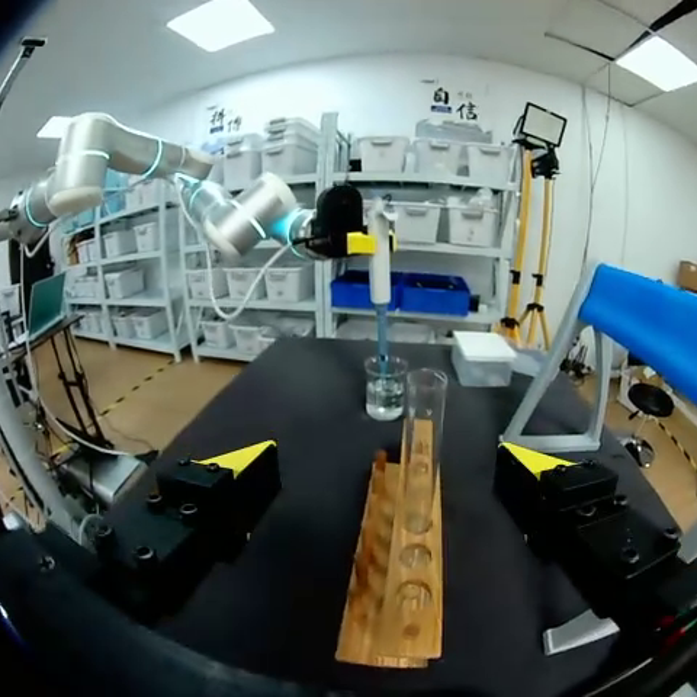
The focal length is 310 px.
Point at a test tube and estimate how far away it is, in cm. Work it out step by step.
Location: (420, 497)
Endpoints: (404, 449), (439, 453)
Span in pixels = √((439 − 404)² + (453 − 449)²) = 35 px
Physical span ≈ 2.0 cm
Depth = focal length × physical span / span in pixels = 310 × 2.0 / 35 = 17.7 cm
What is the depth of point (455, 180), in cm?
158.5
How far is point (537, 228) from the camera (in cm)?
207.6
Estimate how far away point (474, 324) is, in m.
2.299
